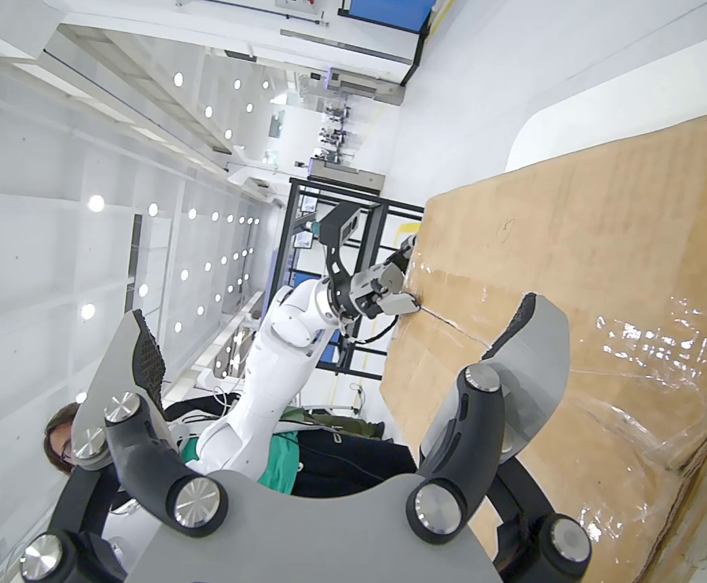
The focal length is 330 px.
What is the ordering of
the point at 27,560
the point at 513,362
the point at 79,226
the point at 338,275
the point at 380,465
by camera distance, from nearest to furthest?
the point at 27,560 → the point at 513,362 → the point at 338,275 → the point at 380,465 → the point at 79,226

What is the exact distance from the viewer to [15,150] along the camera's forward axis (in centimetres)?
272.6

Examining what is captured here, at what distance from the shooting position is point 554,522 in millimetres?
72

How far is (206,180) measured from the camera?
5.359 m

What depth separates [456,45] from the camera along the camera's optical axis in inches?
103.93

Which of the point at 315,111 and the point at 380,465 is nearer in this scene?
the point at 380,465

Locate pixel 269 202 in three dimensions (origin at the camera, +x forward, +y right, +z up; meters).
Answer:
(5.895, -1.625, 1.636)

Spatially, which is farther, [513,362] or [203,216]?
[203,216]

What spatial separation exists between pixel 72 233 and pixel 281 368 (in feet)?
14.279

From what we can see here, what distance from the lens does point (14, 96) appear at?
2609 mm

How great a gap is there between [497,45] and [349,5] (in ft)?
7.822

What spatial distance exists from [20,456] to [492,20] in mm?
5956

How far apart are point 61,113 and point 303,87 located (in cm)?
305.6

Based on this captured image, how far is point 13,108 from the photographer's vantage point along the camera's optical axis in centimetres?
262.4

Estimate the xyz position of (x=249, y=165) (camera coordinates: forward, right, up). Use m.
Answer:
(5.337, -1.827, 2.136)

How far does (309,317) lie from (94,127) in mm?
4646

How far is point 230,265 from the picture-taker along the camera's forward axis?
19.547ft

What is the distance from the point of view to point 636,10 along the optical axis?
1016mm

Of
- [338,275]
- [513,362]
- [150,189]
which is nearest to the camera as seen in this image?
[513,362]

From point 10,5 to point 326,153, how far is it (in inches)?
147.50

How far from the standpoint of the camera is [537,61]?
1558mm

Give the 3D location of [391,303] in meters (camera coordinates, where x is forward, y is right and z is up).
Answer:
(0.368, 0.037, -0.014)

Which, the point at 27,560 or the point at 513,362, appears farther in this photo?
the point at 513,362
